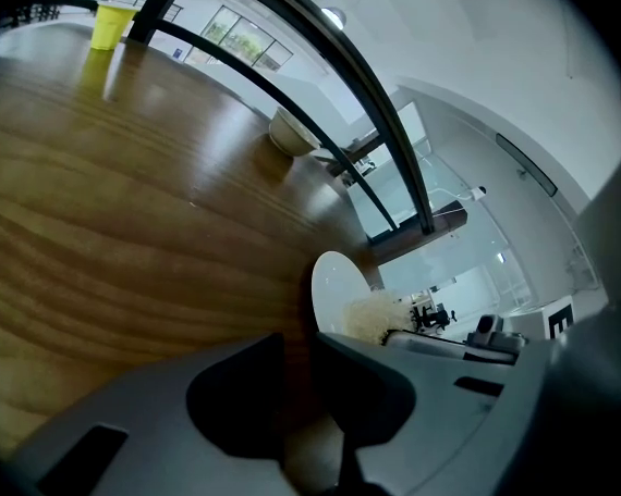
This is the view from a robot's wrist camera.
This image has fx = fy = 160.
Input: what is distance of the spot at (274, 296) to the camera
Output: Depth: 0.126 metres.
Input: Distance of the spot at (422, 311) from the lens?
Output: Somewhere near 3.775 metres.
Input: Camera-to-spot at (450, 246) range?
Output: About 2.472 metres.
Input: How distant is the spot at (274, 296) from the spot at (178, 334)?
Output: It comes to 0.073 metres.
